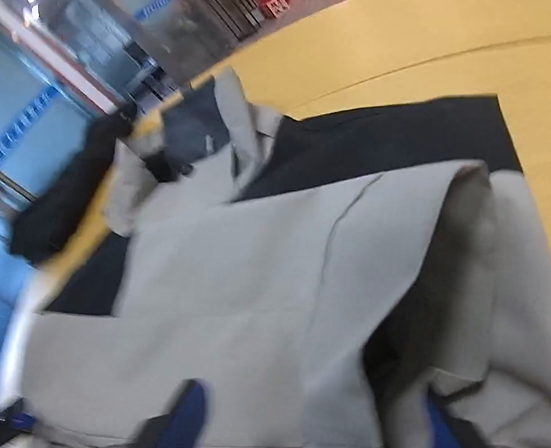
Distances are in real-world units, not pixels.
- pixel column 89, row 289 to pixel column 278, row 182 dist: 0.269 m
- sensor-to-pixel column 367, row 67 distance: 0.361 m
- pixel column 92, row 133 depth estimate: 0.735 m
